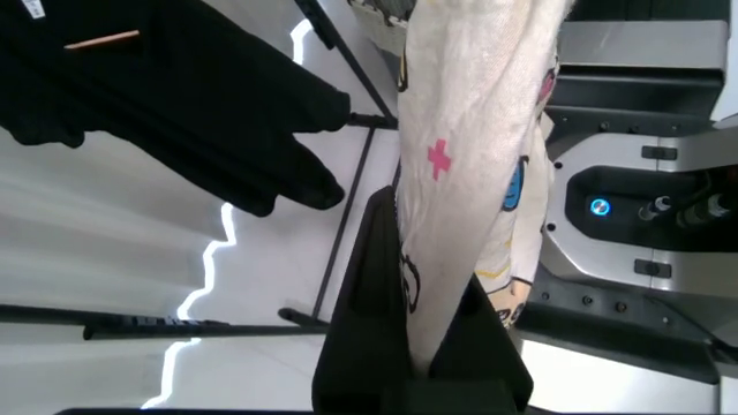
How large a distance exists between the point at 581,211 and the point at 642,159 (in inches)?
2.75

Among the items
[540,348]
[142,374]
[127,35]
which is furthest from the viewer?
[142,374]

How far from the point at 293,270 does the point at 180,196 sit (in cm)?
44.8

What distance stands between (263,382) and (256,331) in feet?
1.482

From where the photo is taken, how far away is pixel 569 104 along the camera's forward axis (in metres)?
0.388

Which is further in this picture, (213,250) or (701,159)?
(213,250)

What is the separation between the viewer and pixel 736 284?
0.907 feet

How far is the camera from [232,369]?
4.127ft

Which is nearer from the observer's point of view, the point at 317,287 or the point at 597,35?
the point at 597,35

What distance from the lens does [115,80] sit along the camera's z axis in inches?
19.02

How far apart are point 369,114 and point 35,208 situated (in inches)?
40.71

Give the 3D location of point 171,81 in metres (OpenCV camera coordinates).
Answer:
(-0.261, -0.174, 0.502)

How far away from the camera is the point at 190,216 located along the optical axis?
1.274 meters

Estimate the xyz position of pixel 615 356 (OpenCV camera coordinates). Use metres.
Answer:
(0.199, 0.117, 0.296)

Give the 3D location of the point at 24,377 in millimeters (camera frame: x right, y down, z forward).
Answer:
(-870, 428, 954)

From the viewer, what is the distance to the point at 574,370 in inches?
11.66

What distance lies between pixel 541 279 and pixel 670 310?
104mm

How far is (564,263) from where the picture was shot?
0.335 meters

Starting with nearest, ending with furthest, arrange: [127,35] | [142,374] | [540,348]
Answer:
1. [540,348]
2. [127,35]
3. [142,374]

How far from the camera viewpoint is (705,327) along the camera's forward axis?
30.8 centimetres

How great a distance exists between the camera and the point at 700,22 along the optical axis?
1.150 feet

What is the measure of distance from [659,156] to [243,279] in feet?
4.212

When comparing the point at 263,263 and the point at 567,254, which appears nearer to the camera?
the point at 567,254
